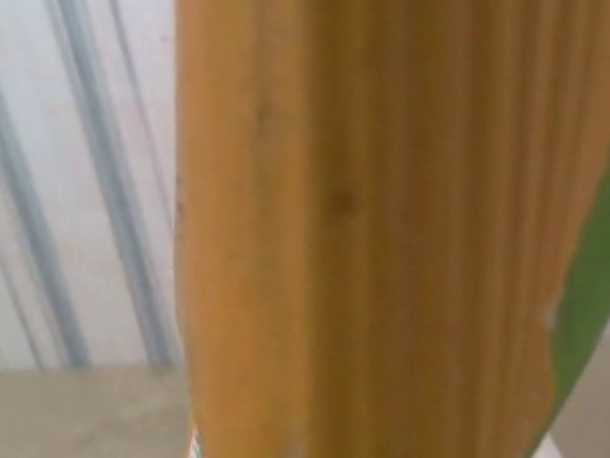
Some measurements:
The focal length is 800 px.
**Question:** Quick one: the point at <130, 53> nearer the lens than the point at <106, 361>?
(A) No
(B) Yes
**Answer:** (B) Yes

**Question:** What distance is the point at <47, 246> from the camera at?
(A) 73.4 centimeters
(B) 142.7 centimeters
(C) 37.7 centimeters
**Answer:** (A) 73.4 centimeters

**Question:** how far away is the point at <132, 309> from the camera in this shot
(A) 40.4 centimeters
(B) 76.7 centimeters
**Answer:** (B) 76.7 centimeters

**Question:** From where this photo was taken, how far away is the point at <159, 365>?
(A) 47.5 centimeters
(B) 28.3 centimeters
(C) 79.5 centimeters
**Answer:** (C) 79.5 centimeters

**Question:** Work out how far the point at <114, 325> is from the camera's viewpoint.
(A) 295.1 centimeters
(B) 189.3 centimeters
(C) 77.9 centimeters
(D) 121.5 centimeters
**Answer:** (C) 77.9 centimeters

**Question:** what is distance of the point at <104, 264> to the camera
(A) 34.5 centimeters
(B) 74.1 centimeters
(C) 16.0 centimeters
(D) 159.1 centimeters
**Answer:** (B) 74.1 centimeters

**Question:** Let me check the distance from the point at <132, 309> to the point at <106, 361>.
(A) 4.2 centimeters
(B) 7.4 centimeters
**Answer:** (B) 7.4 centimeters

